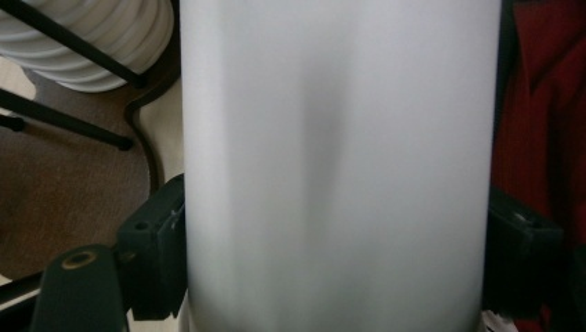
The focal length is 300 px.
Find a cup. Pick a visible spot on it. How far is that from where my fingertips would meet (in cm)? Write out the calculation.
Where the fingertips would meet: at (318, 186), depth ≈ 11.4 cm
Cup: at (339, 166), depth ≈ 5.0 cm
Ahead = object depth - fingertip depth = 5.0 - 11.4 = -6.4 cm
Right of the fingertips ≈ -0.2 cm
Down from the fingertips ≈ -0.7 cm
Total distance = √(ahead² + right² + down²) = √((-6.4)² + (-0.2)² + (-0.7)²) = 6.4 cm
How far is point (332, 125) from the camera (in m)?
0.05
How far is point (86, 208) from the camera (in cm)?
17.0
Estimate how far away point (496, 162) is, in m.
0.22
